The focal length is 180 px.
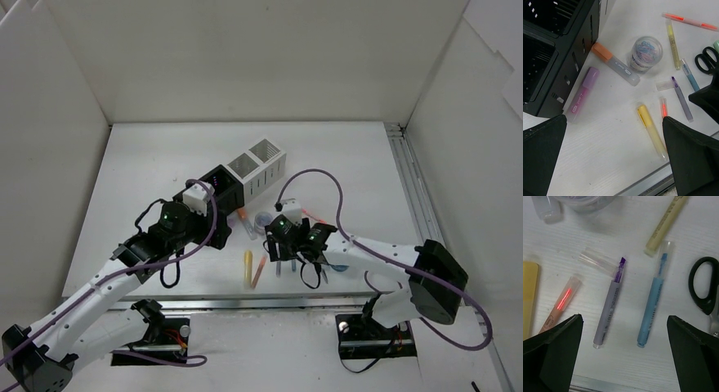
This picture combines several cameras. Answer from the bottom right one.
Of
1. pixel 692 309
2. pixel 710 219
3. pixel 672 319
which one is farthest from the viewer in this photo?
pixel 692 309

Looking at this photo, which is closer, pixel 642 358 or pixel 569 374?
pixel 569 374

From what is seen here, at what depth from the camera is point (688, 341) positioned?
0.099 metres

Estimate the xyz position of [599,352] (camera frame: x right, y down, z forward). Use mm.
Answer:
(-26, 70, 220)

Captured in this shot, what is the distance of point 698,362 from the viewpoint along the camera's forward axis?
3.37 inches

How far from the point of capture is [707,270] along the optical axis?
7.42 inches

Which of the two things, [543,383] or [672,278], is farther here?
[672,278]

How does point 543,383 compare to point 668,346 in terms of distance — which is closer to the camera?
point 543,383

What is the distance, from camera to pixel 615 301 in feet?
0.660

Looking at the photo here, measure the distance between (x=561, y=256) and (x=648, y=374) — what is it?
0.171 m

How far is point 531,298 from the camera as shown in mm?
201

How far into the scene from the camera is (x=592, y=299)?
0.205 meters

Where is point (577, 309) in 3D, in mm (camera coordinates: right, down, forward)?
(-49, 17, 209)

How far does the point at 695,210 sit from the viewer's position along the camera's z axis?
0.176 meters

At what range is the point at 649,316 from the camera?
0.646 ft

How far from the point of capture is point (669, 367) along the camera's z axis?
0.719ft

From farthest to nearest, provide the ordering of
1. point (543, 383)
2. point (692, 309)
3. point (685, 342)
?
1. point (692, 309)
2. point (685, 342)
3. point (543, 383)

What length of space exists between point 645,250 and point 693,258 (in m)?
0.050

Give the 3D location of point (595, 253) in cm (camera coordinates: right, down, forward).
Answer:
(-2.7, -4.2, 19.3)

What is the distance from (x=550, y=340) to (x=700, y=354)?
0.072 meters

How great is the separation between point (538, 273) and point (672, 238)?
147 millimetres

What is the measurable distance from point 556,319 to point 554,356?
0.122 meters

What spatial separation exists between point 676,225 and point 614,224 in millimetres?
61
